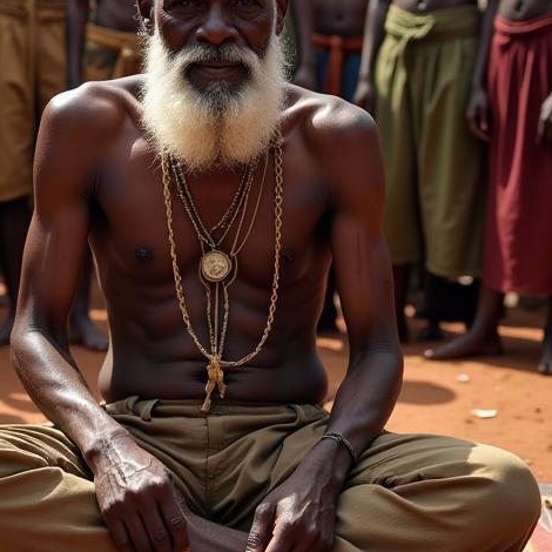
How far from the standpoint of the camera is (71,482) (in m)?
3.14

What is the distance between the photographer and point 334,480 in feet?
10.3

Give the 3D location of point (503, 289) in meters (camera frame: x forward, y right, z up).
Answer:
(7.05, 1.20, -0.07)

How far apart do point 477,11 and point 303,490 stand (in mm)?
4875

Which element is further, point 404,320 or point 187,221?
point 404,320

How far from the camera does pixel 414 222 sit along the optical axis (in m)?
7.67

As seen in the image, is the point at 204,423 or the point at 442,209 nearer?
the point at 204,423

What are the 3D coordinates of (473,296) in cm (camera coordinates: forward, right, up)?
(856, 127, -13)

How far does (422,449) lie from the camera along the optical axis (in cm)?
328

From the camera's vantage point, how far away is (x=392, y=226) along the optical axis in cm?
764

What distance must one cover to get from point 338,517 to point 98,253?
1.05 meters

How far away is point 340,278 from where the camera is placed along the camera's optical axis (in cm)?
356

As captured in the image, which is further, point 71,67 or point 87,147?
point 71,67

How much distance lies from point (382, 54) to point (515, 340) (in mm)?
1868

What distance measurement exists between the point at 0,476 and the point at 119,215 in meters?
0.81

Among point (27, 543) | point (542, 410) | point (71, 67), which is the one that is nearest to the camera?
point (27, 543)

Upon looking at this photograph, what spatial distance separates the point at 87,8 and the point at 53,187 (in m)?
4.07

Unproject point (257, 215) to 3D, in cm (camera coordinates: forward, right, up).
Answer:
(354, -5, 16)

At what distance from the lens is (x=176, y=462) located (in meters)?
3.40

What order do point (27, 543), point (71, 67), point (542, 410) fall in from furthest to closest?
point (71, 67), point (542, 410), point (27, 543)

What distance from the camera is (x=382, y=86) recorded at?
7640 mm

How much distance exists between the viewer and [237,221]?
353 centimetres

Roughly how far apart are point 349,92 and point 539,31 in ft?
6.04
